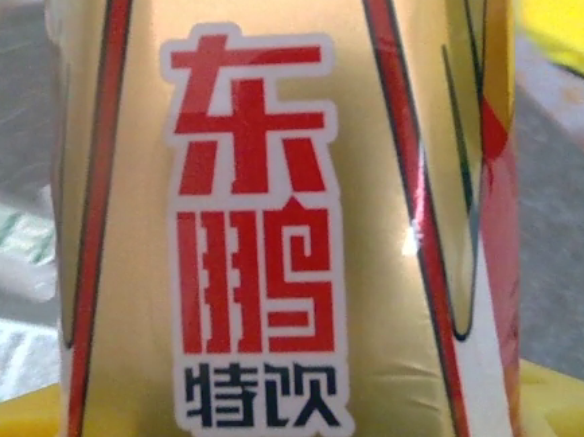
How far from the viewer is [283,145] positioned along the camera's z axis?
53 millimetres

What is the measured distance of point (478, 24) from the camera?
5.5cm

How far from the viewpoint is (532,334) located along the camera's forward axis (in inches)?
18.56

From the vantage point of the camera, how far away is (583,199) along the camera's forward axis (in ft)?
1.957

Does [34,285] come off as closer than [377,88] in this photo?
No

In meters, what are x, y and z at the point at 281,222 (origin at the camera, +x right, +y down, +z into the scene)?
(-0.001, 0.000, 0.054)

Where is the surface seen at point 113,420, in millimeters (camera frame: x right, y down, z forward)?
(-18, 21, 56)

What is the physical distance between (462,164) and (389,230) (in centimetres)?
1.1

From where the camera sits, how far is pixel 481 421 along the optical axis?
0.178 feet

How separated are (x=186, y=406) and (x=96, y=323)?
1.3cm

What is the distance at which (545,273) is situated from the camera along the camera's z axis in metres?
0.516

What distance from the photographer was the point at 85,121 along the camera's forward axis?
55 millimetres

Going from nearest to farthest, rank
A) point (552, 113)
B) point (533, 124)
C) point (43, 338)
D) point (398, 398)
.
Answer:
point (398, 398) → point (43, 338) → point (533, 124) → point (552, 113)

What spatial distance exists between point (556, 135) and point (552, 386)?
663mm

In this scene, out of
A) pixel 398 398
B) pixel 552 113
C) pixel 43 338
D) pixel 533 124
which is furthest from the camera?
pixel 552 113

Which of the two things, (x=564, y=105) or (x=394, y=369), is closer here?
(x=394, y=369)

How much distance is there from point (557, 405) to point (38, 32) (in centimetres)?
56.6

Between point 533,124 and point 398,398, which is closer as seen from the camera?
point 398,398

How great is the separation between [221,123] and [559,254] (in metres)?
0.558

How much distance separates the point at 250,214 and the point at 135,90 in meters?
0.018

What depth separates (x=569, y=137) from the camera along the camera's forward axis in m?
0.659

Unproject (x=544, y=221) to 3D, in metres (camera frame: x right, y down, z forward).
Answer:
(0.268, 0.003, 0.559)

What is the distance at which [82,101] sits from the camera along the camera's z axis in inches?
2.18
